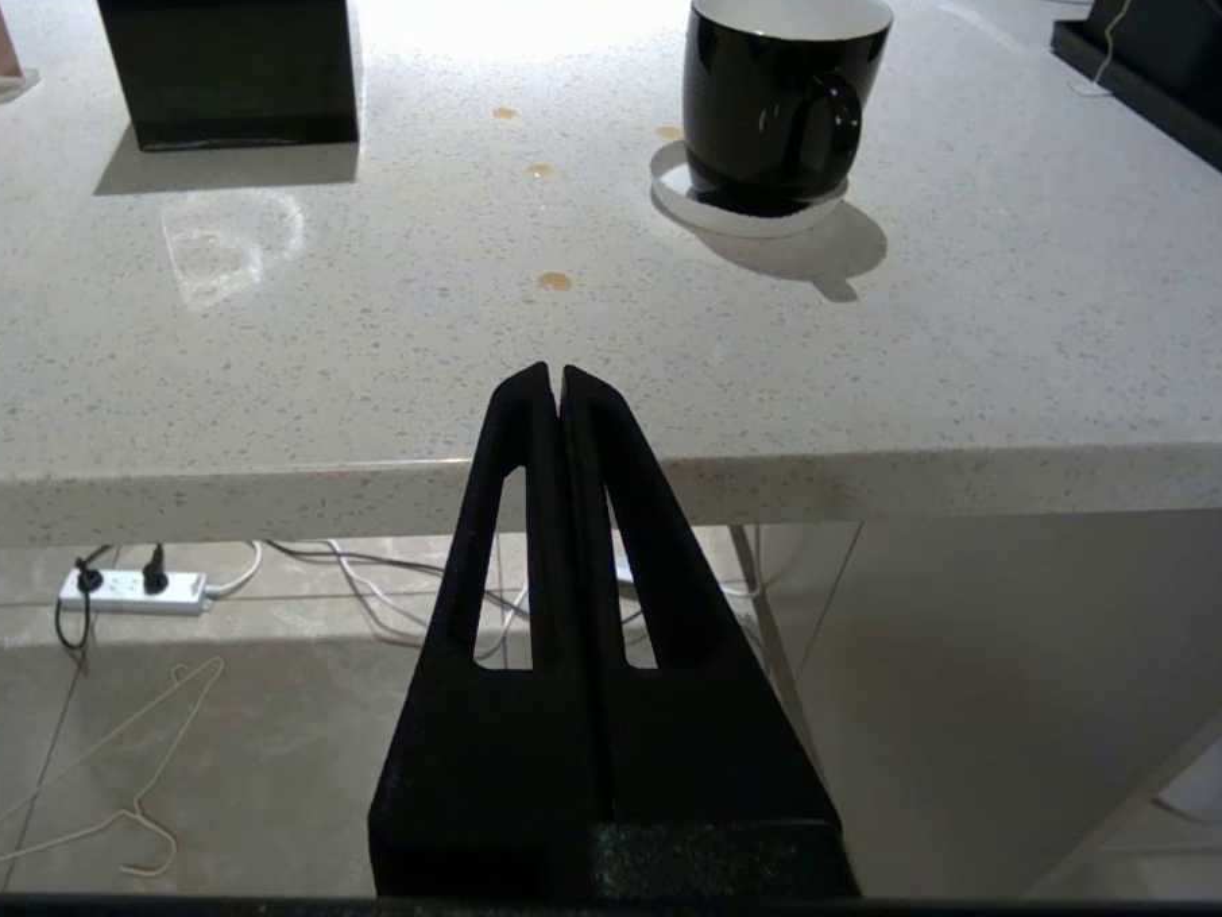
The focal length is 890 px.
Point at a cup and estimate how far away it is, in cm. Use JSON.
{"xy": [787, 35], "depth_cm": 39.2}
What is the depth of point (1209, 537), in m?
0.497
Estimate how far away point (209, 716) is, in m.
1.198
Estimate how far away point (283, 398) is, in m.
0.359
